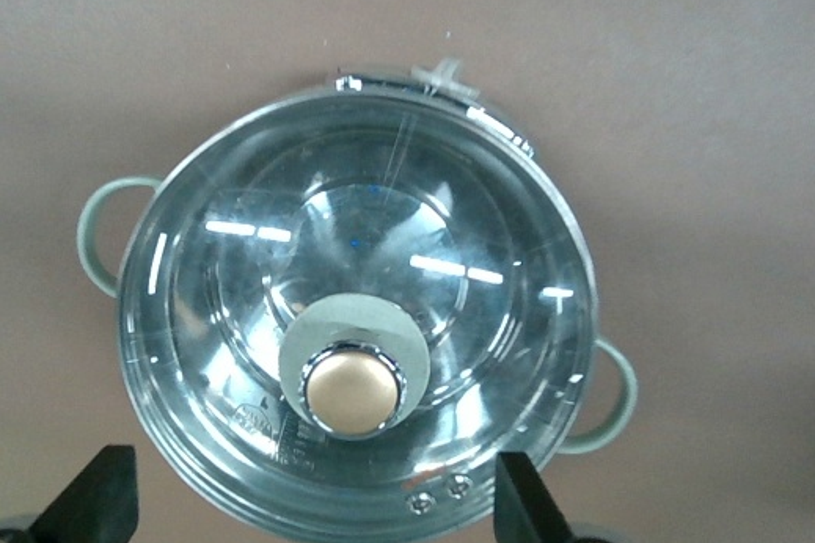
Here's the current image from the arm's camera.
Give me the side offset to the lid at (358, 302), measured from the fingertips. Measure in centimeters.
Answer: Right 1.2 centimeters.
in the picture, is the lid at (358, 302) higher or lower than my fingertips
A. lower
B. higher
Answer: B
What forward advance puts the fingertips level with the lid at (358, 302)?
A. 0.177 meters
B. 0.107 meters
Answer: B
